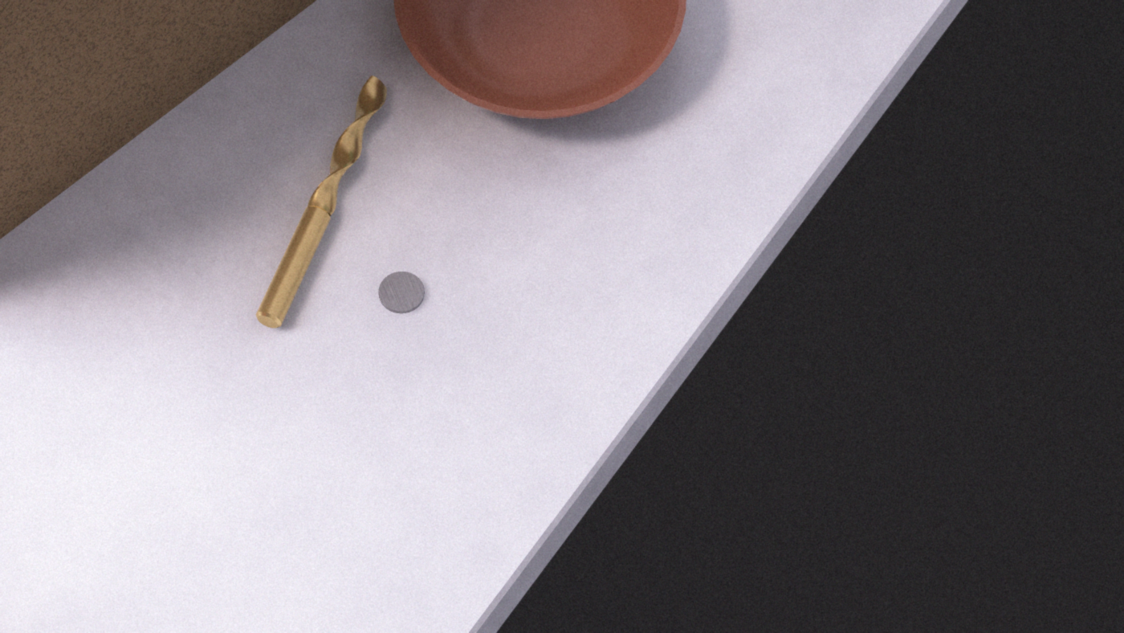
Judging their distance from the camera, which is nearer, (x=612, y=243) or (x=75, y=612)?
(x=75, y=612)

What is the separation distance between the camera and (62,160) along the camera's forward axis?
1195mm

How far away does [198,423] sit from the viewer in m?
1.164

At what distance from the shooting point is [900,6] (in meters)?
1.262

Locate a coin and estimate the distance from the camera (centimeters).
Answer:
(401, 292), 119.0 centimeters

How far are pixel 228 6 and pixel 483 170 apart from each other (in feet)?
0.402

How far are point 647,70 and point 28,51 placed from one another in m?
0.251

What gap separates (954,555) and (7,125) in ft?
3.630

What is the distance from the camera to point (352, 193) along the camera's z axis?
1.214 m

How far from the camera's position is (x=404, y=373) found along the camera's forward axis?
1175mm

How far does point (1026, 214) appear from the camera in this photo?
7.360 feet

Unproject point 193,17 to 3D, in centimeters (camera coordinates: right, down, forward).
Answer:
(-14.7, -11.9, 119.4)

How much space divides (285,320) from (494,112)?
119 millimetres

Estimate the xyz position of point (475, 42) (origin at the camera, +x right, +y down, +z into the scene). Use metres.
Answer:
(-0.036, -0.114, 1.245)

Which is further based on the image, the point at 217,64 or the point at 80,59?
the point at 217,64

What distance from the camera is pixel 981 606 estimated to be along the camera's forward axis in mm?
2092

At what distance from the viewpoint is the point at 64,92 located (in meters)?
1.162

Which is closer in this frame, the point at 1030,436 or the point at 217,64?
the point at 217,64
